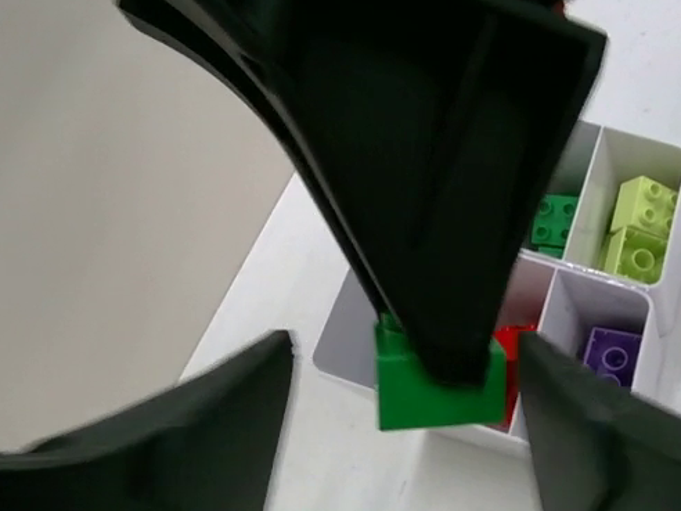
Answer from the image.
Operator: If the dark green brick at (436, 389) were knocked directly away from the stored green brick at (554, 220), would it slide toward the right or left edge of the picture?
Robot: left
Operator: In the camera's image, would moving the dark green brick at (436, 389) straight to the right head it toward the stored green brick at (554, 220)?
Robot: yes
Operator: If a cord tied at the lens exactly reached the stored green brick at (554, 220), would it be too short for the dark green brick at (436, 389)?
Robot: no
